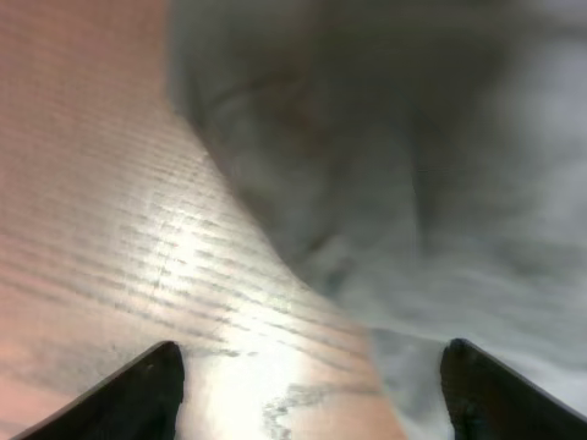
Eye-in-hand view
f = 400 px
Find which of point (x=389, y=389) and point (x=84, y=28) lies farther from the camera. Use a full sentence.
Measured from the camera, the farther of point (x=389, y=389) and point (x=84, y=28) is point (x=389, y=389).
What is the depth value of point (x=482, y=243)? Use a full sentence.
The estimated depth of point (x=482, y=243) from the camera is 17.8 cm.
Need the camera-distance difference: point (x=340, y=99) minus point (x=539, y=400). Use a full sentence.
Behind point (x=539, y=400), at a greater camera distance, sits point (x=340, y=99), by 9.4 cm.
